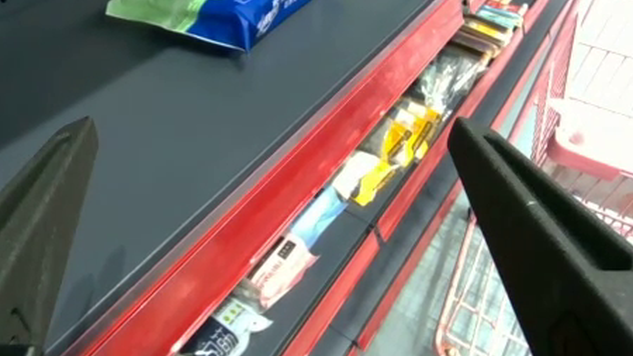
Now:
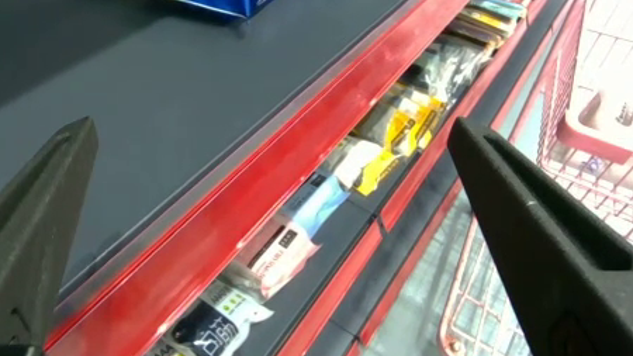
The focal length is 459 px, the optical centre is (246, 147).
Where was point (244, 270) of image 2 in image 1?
[244, 281]
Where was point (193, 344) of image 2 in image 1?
[194, 354]
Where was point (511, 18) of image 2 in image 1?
[507, 28]
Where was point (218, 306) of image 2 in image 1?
[219, 316]
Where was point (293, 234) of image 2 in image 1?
[292, 245]
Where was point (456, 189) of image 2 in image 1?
[453, 195]
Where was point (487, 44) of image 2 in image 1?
[483, 53]
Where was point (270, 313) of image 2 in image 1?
[269, 322]
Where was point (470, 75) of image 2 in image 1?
[466, 85]
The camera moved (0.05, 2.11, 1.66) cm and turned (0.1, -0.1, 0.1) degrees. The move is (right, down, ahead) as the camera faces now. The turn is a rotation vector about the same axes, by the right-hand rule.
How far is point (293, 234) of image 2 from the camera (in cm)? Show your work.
In image 1: (292, 245)
Lens distortion: small
With the camera's turn undone = (292, 245) rotated by (-0.1, 0.1, -0.1) degrees = (293, 246)
Disparity in y = 246 - 234 = 12 px
Pixels from centre = 246 - 147 = 99 px
Depth = (focal length * move down - pixels from centre * move ahead) / disparity = (459 * 2.11 - 99 * 1.66) / 12 = (968.49 - 164.34) / 12 = 804.15 / 12 = 67.0 cm
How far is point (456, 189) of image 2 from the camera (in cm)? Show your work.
In image 1: (453, 195)
Lens distortion: small
With the camera's turn undone = (453, 195) rotated by (-0.1, 0.1, -0.1) degrees = (454, 195)
Disparity in y = 195 - 189 = 6 px, too small to triangulate
Depth by eye ≈ 128.6 cm
